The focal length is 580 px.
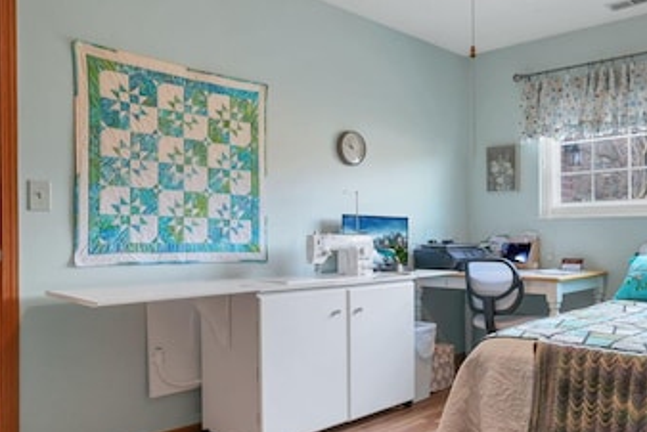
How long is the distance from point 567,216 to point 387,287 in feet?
5.53

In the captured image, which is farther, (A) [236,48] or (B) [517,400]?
(A) [236,48]

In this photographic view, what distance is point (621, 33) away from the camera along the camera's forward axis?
148 inches

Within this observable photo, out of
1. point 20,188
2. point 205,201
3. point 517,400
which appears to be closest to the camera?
point 517,400

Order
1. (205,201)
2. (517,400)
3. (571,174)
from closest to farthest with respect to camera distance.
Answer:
(517,400) → (205,201) → (571,174)

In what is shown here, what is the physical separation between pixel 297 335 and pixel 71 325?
987 mm

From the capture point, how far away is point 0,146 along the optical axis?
2697mm

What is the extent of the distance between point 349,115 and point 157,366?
1931 mm

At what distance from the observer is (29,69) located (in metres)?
2.76

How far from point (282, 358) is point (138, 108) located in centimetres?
140

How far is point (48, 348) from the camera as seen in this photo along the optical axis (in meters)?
2.77

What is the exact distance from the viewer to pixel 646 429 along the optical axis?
1639mm

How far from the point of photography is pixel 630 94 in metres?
3.61

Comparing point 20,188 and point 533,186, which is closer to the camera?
point 20,188

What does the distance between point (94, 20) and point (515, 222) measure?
10.1 ft

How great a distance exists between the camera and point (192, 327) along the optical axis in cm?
314

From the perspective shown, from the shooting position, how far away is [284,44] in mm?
3589

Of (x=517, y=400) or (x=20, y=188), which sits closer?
(x=517, y=400)

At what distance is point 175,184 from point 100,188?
345 millimetres

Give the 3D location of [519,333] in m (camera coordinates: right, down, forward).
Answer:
(0.80, 0.48, 2.25)

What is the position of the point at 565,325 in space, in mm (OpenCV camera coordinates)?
(1067, 486, 2381)

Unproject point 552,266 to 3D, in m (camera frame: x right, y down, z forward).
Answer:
(1.73, 0.38, 4.13)

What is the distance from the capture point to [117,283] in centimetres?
295
